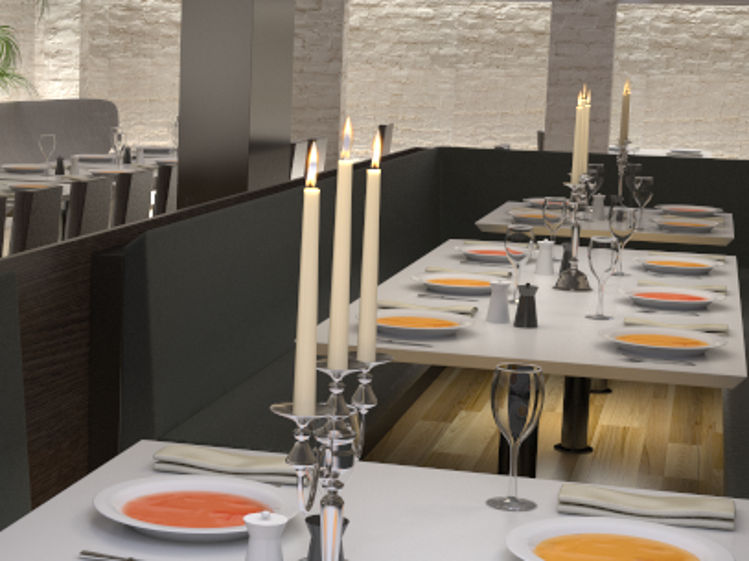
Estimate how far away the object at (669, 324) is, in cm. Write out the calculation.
Opposite edges: (623, 319), (729, 328)
Real size: about 29.1 cm
Size in the image = sqrt((729 - 623)^2 + (328 - 319)^2) = 106 px
Focal length: about 1630 px
Distance from the camera = focal length * real size / size in the image = 1630 * 29.1 / 106 = 447.5 cm
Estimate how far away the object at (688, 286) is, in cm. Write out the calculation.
Opposite edges: (640, 280), (728, 289)
Real size: about 28.7 cm
Size in the image = sqrt((728 - 640)^2 + (289 - 280)^2) = 88 px
Distance from the camera = focal length * real size / size in the image = 1630 * 28.7 / 88 = 531.6 cm
